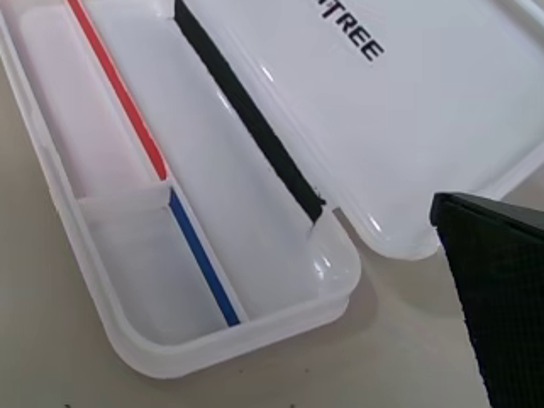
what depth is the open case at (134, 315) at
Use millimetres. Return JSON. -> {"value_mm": 213}
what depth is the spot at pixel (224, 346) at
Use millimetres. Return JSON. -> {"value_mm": 204}
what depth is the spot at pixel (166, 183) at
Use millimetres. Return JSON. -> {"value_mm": 234}
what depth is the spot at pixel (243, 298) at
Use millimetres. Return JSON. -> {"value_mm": 227}
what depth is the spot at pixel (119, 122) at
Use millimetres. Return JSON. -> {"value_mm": 262}
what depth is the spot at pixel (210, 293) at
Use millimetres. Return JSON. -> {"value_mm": 224}
